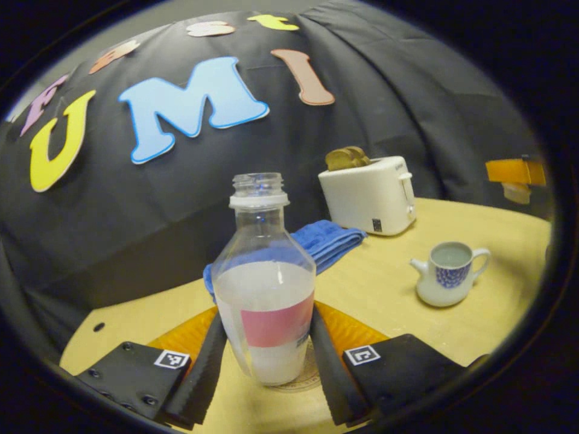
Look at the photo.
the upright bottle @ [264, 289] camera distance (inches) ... 3.4
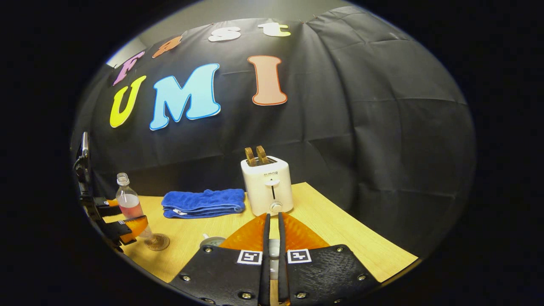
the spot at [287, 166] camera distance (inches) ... 13.7
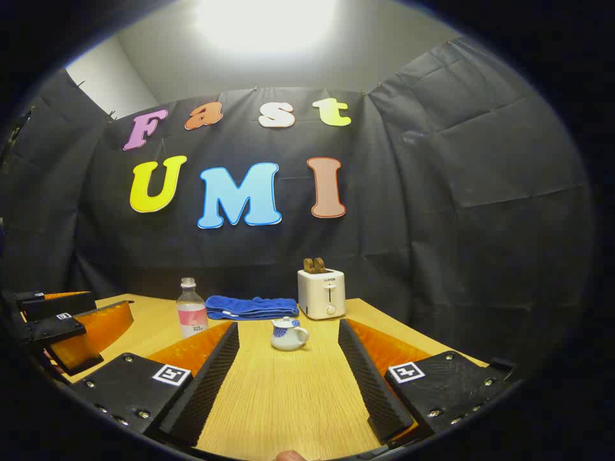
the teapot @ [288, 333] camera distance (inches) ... 15.0
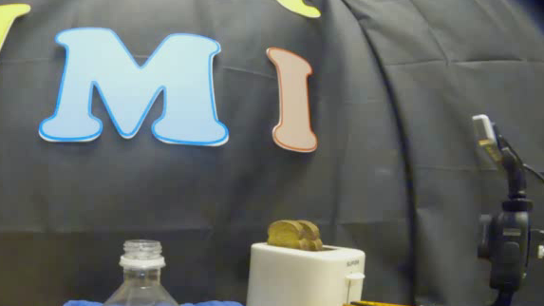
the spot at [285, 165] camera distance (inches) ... 22.9
